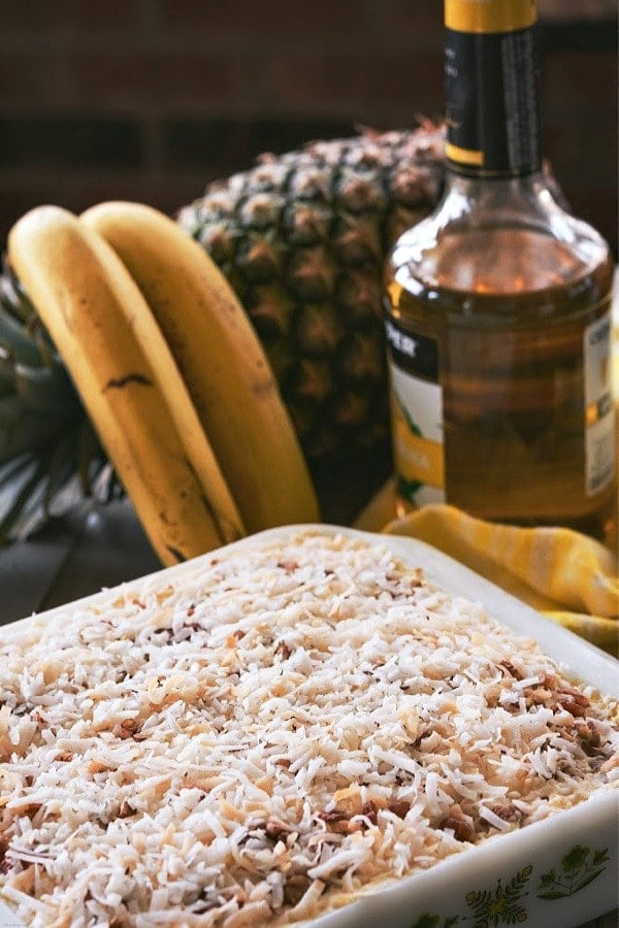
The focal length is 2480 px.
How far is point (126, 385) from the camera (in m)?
0.94
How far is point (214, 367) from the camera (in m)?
0.96
